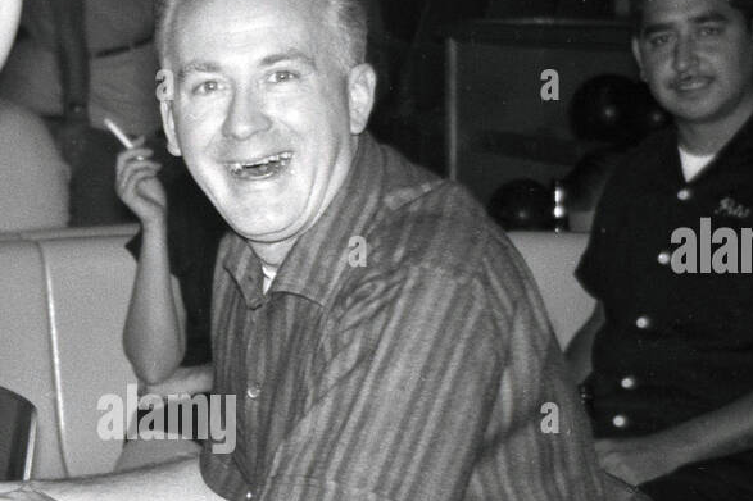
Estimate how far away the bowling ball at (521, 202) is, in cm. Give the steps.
Edges: (486, 205), (556, 205)
Physical size ≈ 20.1 cm
Apparent size = 556 − 486 = 70 px
Focal length ≈ 1860 px
Distance = focal length × physical size / apparent size = 1860 × 20.1 / 70 = 534.1 cm
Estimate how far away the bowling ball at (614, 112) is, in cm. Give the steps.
Edges: (567, 116), (660, 116)
Physical size ≈ 27.4 cm
Apparent size = 660 − 567 = 93 px
Distance = focal length × physical size / apparent size = 1860 × 27.4 / 93 = 548.0 cm
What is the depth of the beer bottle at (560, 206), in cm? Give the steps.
Edges: (560, 181), (560, 232)
Physical size ≈ 12.5 cm
Apparent size = 232 − 181 = 51 px
Distance = focal length × physical size / apparent size = 1860 × 12.5 / 51 = 455.9 cm
